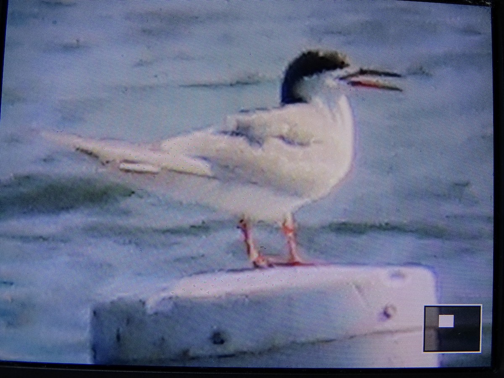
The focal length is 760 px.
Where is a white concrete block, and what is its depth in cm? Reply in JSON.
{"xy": [275, 320], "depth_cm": 68.0}
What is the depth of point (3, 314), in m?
0.67
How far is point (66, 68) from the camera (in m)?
0.68
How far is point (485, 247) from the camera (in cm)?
69.6
